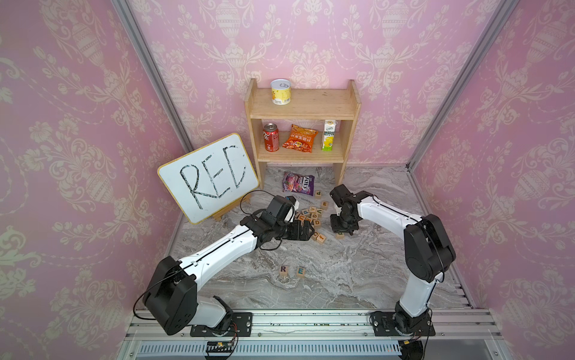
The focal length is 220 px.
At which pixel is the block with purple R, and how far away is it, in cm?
(284, 270), 84.4 cm
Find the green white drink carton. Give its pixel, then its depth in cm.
(329, 130), 91.0 cm
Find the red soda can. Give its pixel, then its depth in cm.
(271, 132), 91.0 cm
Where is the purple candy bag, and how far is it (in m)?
(292, 182), 1.105 m
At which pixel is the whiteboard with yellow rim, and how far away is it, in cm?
(206, 180), 91.5 cm
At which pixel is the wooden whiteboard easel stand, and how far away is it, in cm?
(218, 217), 97.6 cm
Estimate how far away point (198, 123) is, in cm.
106.0
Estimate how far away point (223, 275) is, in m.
0.864
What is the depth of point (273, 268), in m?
0.878
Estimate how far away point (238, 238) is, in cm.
53.9
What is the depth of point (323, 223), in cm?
100.8
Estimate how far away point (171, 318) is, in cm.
41.3
